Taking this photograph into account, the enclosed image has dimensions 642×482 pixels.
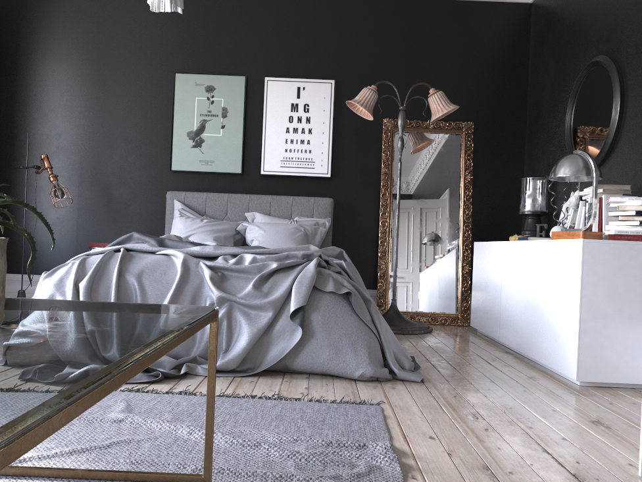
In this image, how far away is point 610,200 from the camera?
3.58 metres

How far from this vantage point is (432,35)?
6.41m

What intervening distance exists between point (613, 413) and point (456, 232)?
3470mm

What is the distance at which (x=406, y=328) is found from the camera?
5380 mm

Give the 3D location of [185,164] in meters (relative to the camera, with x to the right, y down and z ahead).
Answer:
(-1.48, -0.82, 6.33)

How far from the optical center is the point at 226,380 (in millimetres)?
3235

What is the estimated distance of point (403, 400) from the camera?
2.98 meters

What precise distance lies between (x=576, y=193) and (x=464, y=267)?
6.92 feet

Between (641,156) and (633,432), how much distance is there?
7.29ft

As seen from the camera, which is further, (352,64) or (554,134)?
(352,64)

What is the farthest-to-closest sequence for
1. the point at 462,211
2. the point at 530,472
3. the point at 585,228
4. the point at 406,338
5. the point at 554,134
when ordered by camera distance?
1. the point at 462,211
2. the point at 554,134
3. the point at 406,338
4. the point at 585,228
5. the point at 530,472

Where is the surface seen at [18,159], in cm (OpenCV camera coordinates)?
(-331, -90, 637)

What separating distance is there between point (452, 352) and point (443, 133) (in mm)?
2767

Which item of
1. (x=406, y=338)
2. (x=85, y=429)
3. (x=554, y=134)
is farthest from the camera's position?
(x=554, y=134)

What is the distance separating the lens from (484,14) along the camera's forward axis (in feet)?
21.0

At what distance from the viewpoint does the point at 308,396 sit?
303cm

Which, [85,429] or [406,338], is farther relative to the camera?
[406,338]

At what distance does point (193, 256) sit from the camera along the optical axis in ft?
13.1

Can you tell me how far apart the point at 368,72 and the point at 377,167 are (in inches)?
41.2

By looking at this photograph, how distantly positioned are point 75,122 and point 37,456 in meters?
5.15

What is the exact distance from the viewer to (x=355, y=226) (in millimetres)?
6385

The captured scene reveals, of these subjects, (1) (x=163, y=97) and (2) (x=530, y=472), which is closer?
(2) (x=530, y=472)

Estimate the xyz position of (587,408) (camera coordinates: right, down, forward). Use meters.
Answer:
(1.37, 0.86, 2.99)
